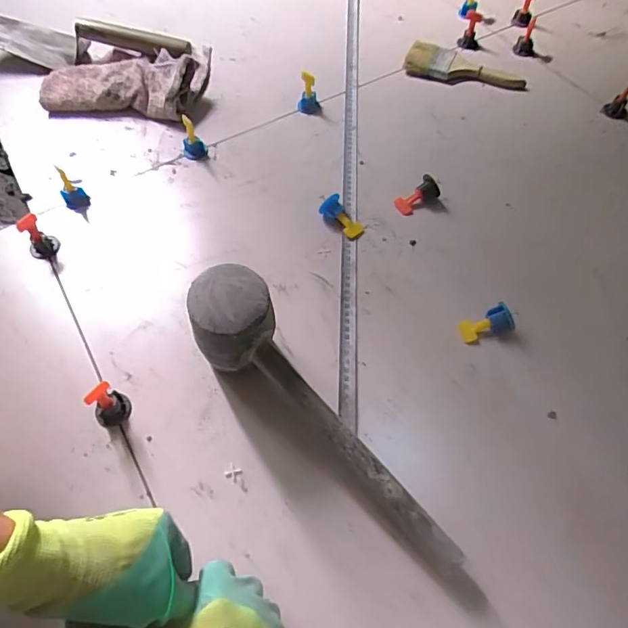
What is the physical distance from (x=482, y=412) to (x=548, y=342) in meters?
0.11

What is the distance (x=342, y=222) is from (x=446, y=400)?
0.806ft

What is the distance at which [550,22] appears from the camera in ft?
2.49

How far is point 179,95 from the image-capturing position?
695 millimetres

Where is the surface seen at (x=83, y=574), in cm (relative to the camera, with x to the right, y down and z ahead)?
(-13.4, 15.2, 28.6)

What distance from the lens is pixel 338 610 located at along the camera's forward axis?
1.311 feet

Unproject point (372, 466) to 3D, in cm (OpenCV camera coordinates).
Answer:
(4.9, 12.8, 41.1)

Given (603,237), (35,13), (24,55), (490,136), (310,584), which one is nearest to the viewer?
(310,584)

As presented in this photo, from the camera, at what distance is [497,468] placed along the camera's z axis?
46.0 centimetres

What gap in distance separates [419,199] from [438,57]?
26.5 centimetres

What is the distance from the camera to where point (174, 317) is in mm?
552

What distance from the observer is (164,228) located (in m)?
0.63

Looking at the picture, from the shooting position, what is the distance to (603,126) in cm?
66.9

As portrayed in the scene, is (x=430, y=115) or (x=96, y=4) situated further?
(x=96, y=4)

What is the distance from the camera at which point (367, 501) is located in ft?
1.38

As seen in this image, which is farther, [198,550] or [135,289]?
[135,289]

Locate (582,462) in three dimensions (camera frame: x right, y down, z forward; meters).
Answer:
(0.249, 0.138, 0.456)

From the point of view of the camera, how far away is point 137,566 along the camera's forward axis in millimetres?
308

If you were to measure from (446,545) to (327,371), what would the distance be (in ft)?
0.65

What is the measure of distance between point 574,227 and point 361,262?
0.865 feet

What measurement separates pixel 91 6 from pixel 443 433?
37.46 inches

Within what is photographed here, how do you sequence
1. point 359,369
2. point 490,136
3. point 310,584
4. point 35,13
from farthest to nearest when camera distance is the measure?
point 35,13 > point 490,136 > point 359,369 > point 310,584

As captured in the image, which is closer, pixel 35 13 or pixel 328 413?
pixel 328 413
